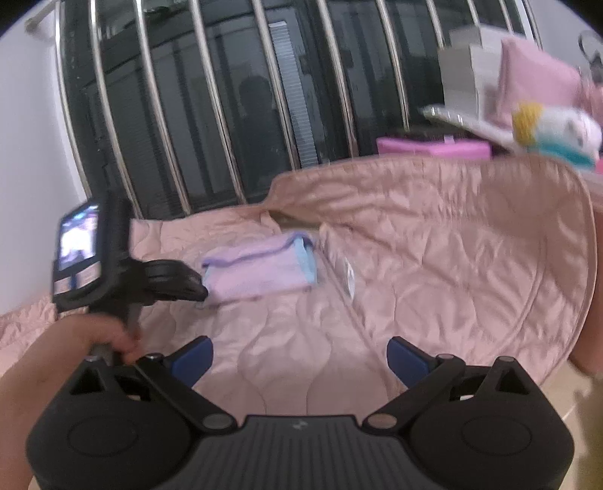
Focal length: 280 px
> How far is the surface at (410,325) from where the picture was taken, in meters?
0.244
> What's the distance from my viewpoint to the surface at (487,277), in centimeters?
23.5
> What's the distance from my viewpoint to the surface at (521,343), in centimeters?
17.4
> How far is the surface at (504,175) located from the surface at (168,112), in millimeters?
656
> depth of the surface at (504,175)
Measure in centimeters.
21.1
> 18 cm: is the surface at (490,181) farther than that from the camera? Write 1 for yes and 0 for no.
1
